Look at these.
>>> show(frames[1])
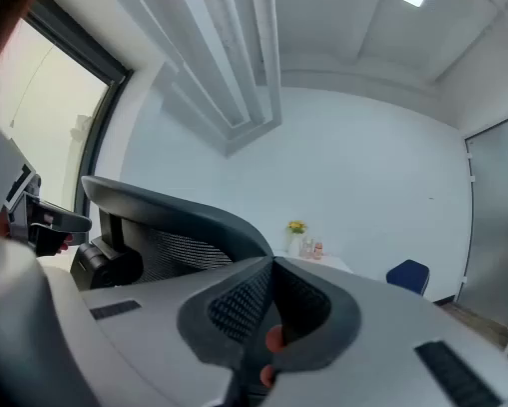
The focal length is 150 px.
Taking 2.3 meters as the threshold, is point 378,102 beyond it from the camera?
No.

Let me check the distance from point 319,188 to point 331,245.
Approximately 0.53 meters.

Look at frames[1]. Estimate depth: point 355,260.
Approximately 1.14 meters.

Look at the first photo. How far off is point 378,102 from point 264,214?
Approximately 1.85 meters.

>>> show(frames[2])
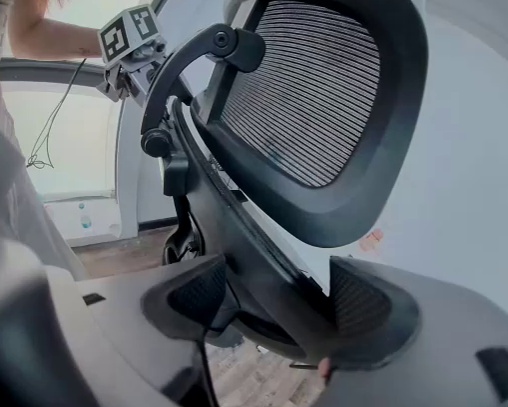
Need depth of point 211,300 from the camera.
Approximately 0.08 meters.

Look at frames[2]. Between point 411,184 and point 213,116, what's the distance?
Approximately 0.96 meters.

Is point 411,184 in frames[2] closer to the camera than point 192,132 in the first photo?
Yes.

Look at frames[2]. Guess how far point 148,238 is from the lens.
Approximately 1.00 meters.

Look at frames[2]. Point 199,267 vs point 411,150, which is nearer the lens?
Point 199,267.

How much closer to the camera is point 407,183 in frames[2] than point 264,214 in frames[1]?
0.84 meters.

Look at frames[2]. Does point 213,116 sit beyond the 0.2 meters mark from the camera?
No.

